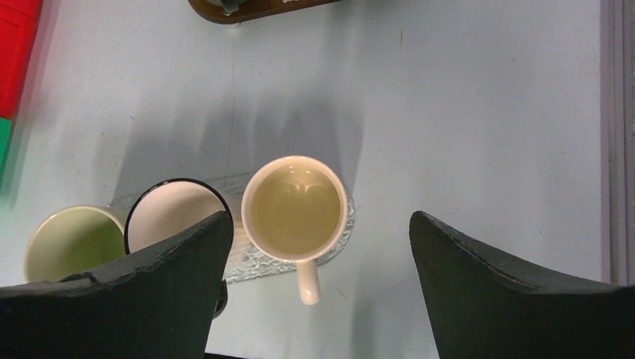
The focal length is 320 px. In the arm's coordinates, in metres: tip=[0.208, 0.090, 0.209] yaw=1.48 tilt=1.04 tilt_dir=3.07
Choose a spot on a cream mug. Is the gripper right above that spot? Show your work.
Cream mug: pixel (294, 207)
Spot straight below the gripper: (325, 225)
Error right in the image ≈ -0.034 m
Error up in the image ≈ 0.020 m
Image right, in the arm's axes = (cos(yaw), sin(yaw)) = (cos(1.48), sin(1.48)) = (0.091, 0.996)
Image up, in the arm's axes = (-sin(yaw), cos(yaw)) = (-0.996, 0.091)
Move = error right × image right + error up × image up = -0.034 × (0.091, 0.996) + 0.020 × (-0.996, 0.091) = (-0.023, -0.032) m
New position = tip + move = (0.208, 0.090) + (-0.023, -0.032) = (0.185, 0.058) m
Length of the move = √((-0.023)² + (-0.032)²) = 0.039 m
Lined up (within 0.02 m)? 0.039 ≥ 0.02, so no
